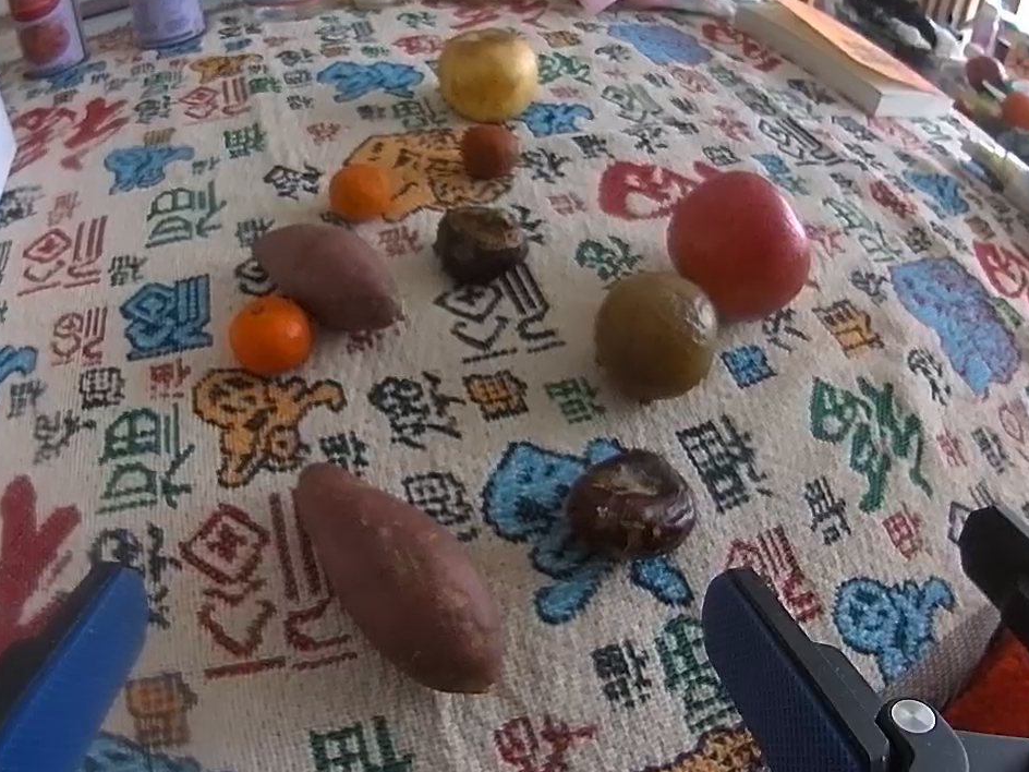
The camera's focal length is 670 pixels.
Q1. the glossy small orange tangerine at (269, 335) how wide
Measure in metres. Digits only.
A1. 0.034

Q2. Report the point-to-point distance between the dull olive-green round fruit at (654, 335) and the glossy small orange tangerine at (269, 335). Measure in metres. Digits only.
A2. 0.146

